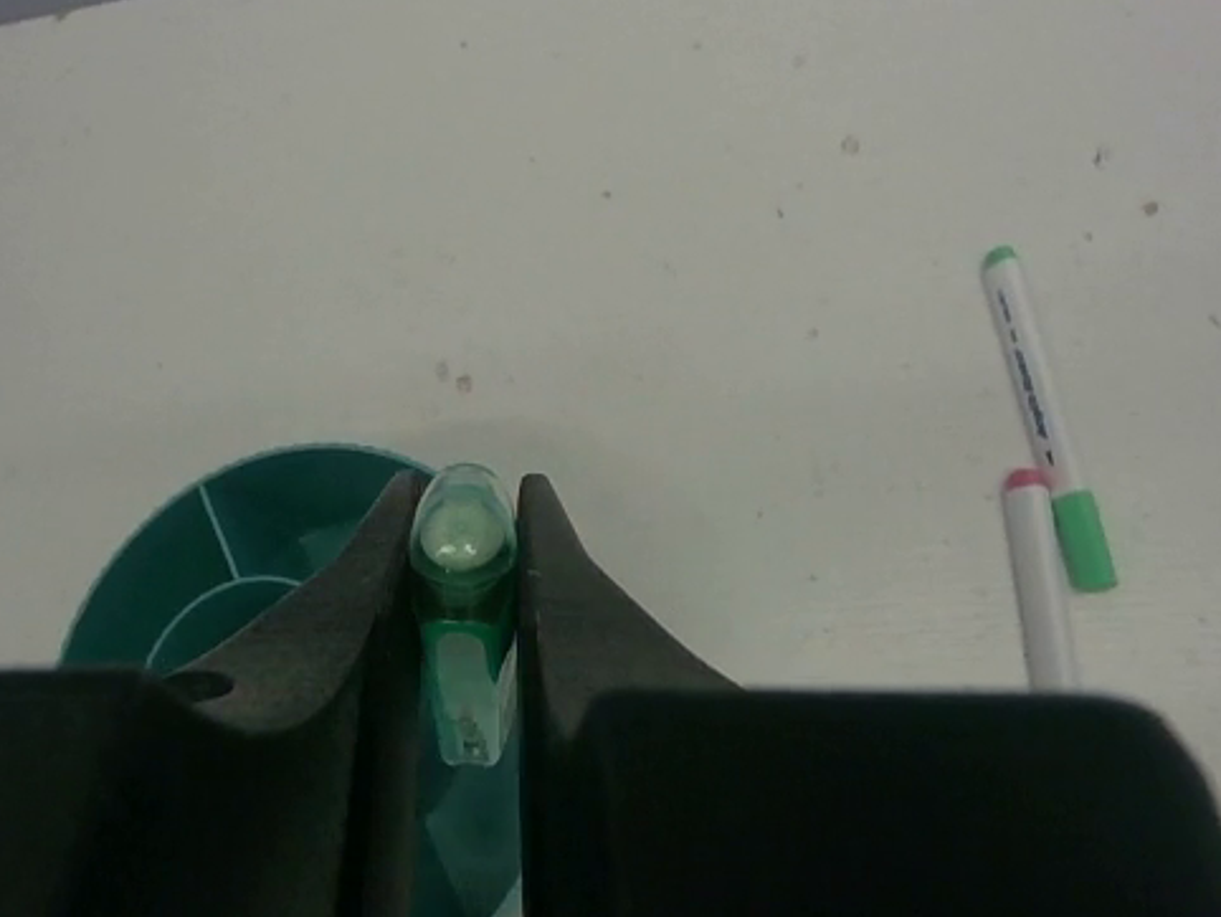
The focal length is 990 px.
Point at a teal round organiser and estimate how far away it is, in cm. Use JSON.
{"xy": [262, 525], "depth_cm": 30.7}
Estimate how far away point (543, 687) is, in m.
0.076
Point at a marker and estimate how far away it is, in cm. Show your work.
Position in the image: (1082, 540)
Opposite edges: (998, 249), (1097, 590)
Apparent span = sqrt((1097 - 998)^2 + (590 - 249)^2) = 355 px
True span: about 12.1 cm
Distance from the camera = focal length * true span / apparent span = 990 * 12.1 / 355 = 33.7 cm
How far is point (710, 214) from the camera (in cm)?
39.3
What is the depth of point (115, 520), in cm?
39.9
